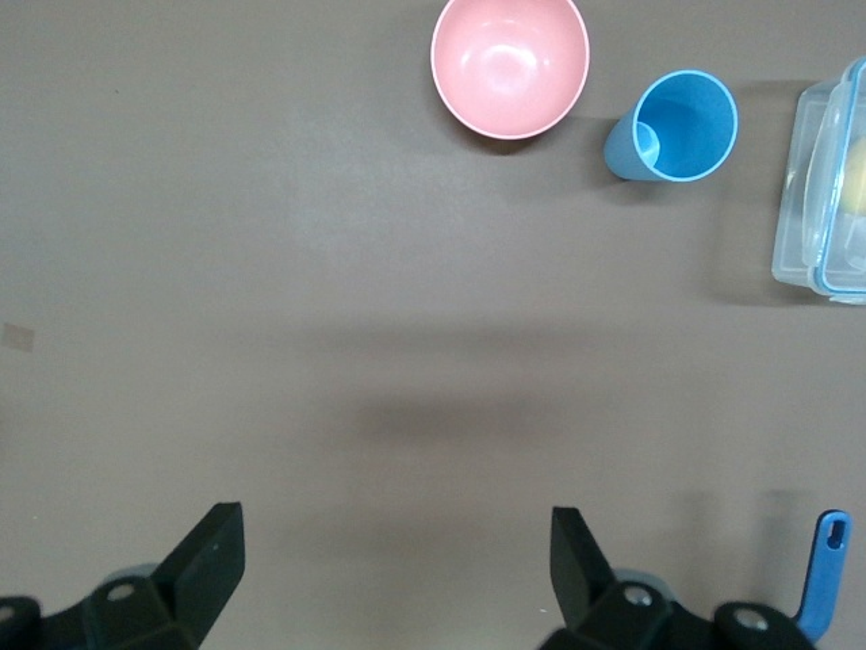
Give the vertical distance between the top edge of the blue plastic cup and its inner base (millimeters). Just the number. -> 100
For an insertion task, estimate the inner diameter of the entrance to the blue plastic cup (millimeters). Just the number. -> 76
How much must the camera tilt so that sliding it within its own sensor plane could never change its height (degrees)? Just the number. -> 9
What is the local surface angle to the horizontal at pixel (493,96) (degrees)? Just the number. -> 9
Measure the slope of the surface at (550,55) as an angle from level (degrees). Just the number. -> 39
